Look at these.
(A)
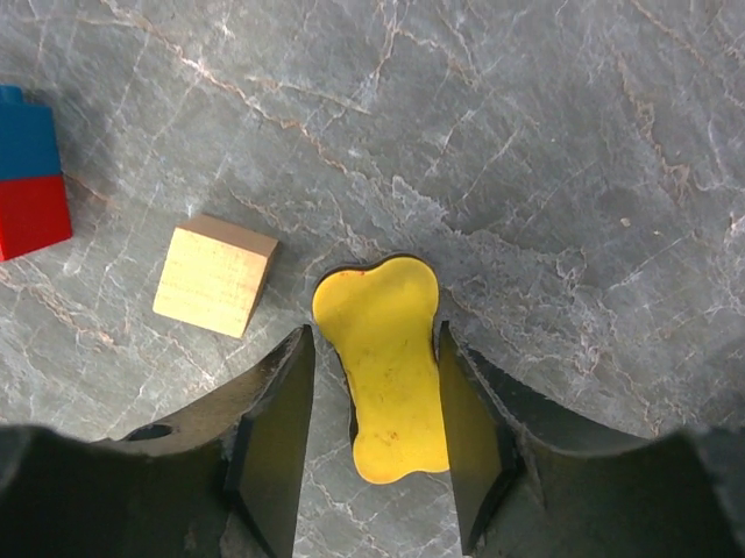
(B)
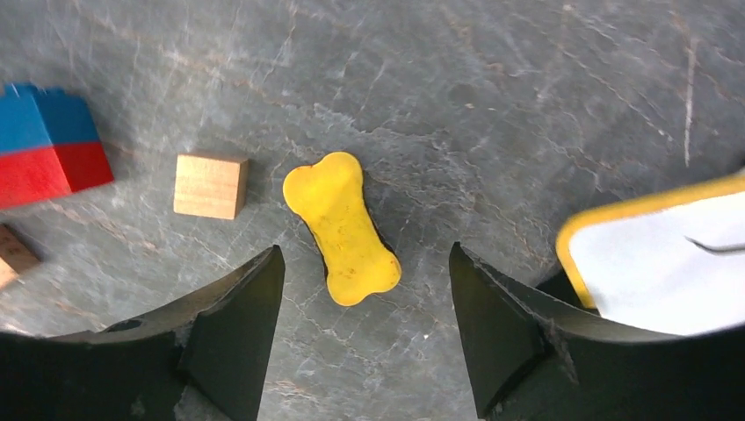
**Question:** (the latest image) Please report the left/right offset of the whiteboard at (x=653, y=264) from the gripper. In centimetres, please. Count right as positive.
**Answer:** 13.1

